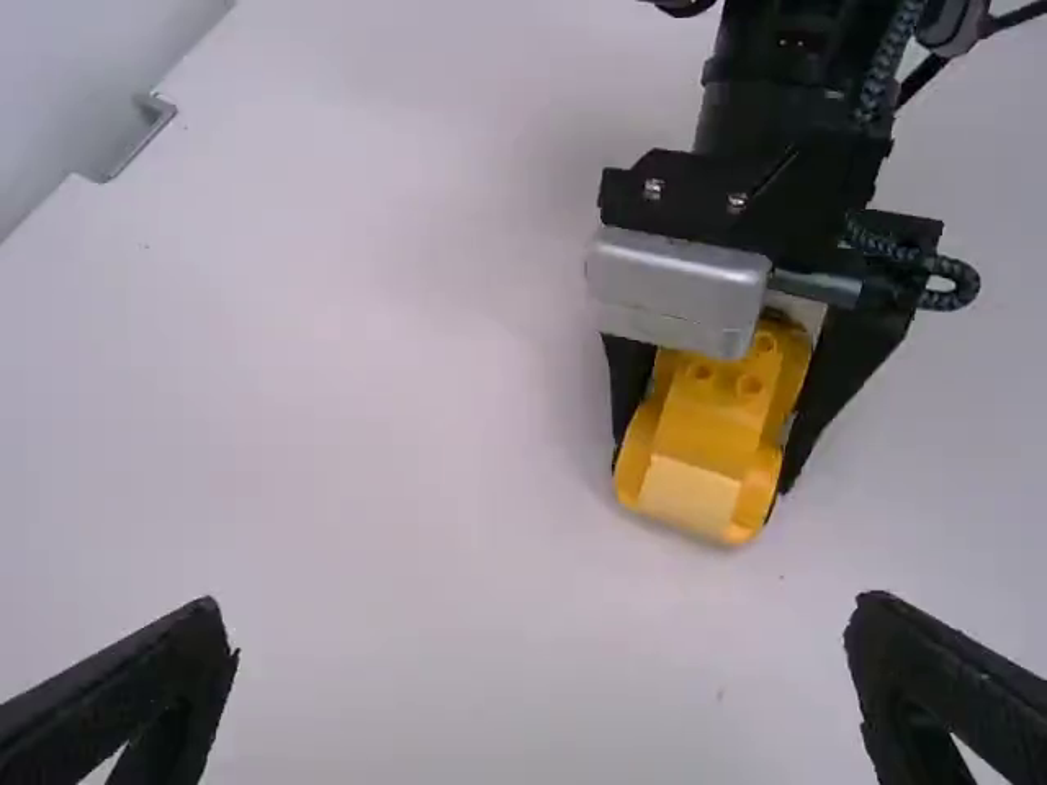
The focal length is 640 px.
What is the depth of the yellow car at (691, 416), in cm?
22.6
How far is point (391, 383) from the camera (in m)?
0.29
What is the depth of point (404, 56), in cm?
37.6
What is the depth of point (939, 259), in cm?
18.0
